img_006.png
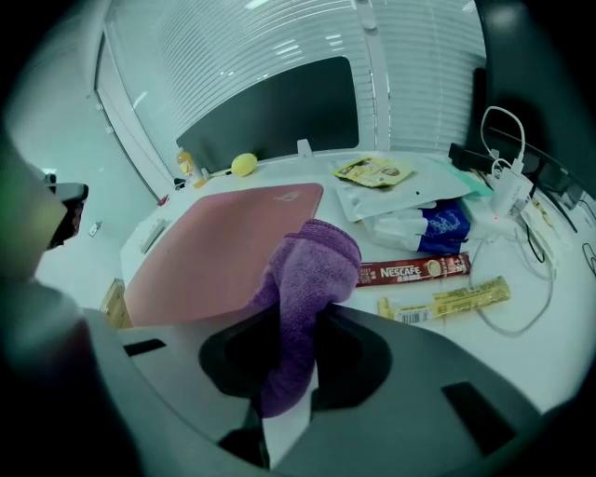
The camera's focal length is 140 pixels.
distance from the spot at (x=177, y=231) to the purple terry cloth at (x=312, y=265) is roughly 16 in
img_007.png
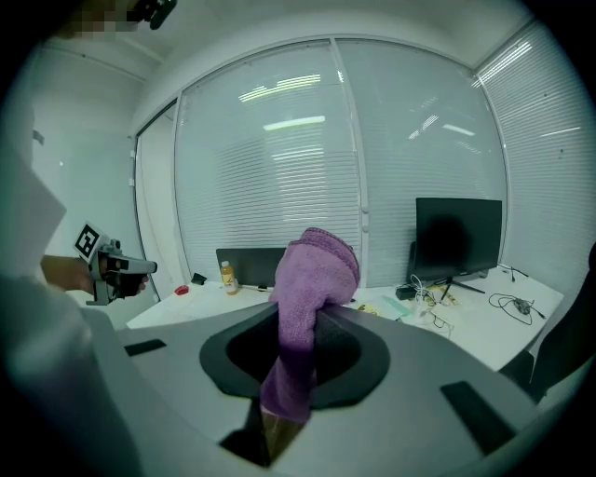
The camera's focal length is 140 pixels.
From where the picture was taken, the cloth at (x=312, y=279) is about 4 in away.
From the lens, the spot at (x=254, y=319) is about 3 in away.
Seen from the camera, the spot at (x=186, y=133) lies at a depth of 29 in.
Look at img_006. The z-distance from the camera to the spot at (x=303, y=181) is 12 in.
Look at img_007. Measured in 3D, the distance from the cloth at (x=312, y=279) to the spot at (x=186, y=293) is 40 in.
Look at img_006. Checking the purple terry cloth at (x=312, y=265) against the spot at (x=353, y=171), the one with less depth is the purple terry cloth at (x=312, y=265).
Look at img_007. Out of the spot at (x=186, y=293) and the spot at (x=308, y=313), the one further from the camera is the spot at (x=186, y=293).
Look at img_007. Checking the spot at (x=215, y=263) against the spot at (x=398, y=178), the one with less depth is the spot at (x=398, y=178).
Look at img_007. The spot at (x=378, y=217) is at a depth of 25 in.
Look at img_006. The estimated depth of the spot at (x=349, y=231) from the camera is 7 in.
